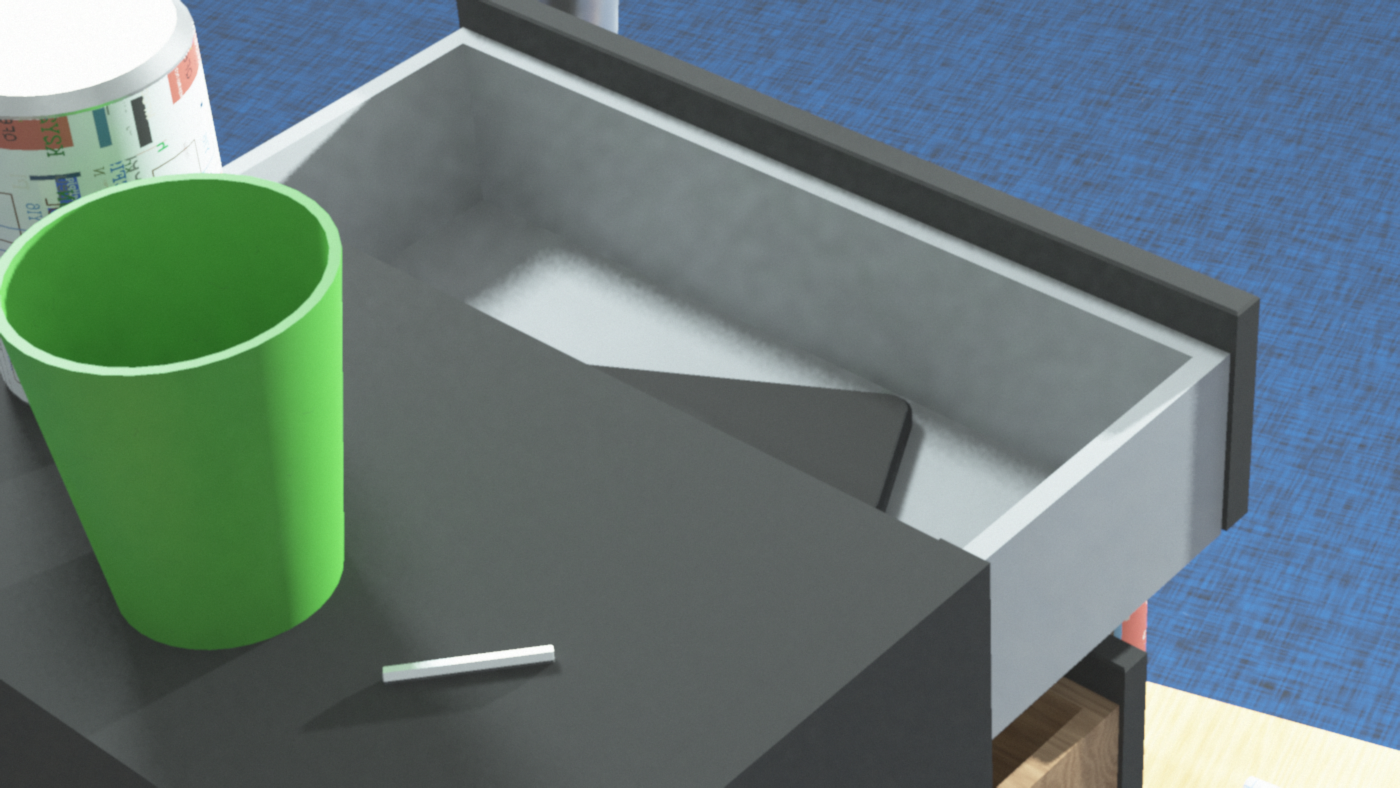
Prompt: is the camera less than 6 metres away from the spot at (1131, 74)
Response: yep

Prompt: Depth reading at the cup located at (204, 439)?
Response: 0.725 metres

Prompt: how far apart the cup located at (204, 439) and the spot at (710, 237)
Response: 0.347 metres

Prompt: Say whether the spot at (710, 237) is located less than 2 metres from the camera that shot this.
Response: yep

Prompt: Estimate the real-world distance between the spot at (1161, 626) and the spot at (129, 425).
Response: 1.932 metres

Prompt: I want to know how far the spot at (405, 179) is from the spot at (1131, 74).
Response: 2.286 metres

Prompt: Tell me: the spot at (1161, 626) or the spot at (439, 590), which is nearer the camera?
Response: the spot at (439, 590)

